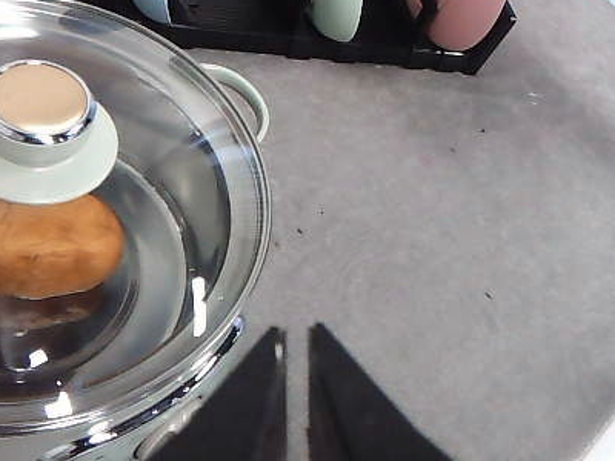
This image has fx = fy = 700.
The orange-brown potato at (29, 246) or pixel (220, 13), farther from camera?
pixel (220, 13)
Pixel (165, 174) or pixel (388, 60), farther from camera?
pixel (388, 60)
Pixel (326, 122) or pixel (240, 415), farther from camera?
pixel (326, 122)
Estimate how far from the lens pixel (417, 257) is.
about 577 mm
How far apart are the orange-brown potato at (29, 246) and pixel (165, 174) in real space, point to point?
about 115 mm
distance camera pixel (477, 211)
about 631 mm
